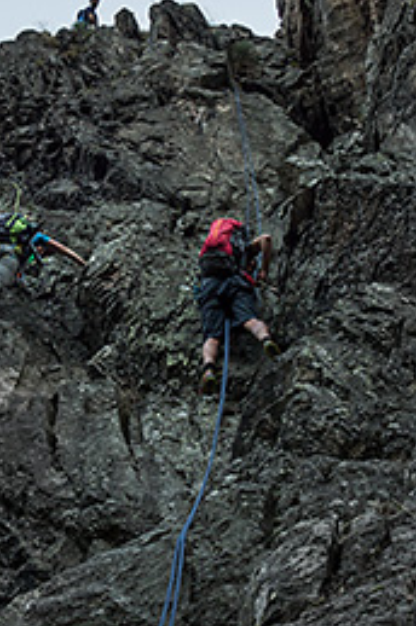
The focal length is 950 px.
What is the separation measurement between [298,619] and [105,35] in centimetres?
1933

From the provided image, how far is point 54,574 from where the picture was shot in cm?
847

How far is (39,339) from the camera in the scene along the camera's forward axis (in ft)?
38.5

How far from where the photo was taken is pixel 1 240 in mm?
13061

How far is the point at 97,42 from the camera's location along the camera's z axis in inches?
882

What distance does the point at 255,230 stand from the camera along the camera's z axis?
1516cm

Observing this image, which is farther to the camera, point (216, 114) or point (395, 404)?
point (216, 114)

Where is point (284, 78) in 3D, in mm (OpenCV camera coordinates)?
(1609, -5041, 20809)

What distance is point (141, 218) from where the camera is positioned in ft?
48.1

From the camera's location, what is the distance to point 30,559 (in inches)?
337

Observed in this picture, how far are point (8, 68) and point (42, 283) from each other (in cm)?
880

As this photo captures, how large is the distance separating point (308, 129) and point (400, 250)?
1064 cm

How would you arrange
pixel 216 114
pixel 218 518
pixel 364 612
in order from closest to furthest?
pixel 364 612 < pixel 218 518 < pixel 216 114

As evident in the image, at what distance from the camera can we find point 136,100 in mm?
18894

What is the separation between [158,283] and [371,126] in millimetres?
5876

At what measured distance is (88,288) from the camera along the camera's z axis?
12.3 m

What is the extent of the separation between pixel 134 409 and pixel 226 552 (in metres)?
3.33

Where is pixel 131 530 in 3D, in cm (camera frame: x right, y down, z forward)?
(-71, 201, 880)

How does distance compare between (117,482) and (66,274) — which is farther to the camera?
(66,274)

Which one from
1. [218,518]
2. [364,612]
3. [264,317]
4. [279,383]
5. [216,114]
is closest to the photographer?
[364,612]

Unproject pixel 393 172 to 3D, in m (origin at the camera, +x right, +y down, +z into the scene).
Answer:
(2.10, -1.61, 11.22)

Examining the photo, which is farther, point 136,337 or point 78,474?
point 136,337

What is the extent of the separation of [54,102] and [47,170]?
2.13 meters
